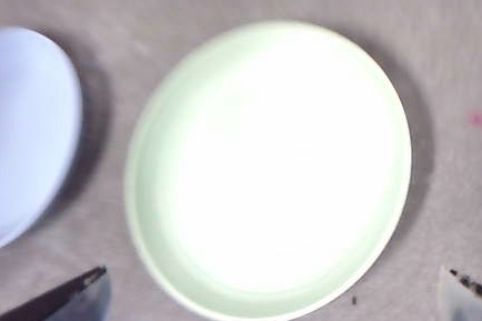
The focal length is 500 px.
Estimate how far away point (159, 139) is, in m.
0.389
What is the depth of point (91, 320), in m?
0.107
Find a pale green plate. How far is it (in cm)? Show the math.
Pixel: (268, 169)
Edge pixels: (158, 281), (376, 64)
Size in pixels = √((376 - 158)² + (281 - 64)²) = 308 px
Actual size ≈ 20.5 cm
Depth = focal length · actual size / size in pixels = 500 · 20.5 / 308 = 33.3 cm
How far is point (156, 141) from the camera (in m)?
0.390
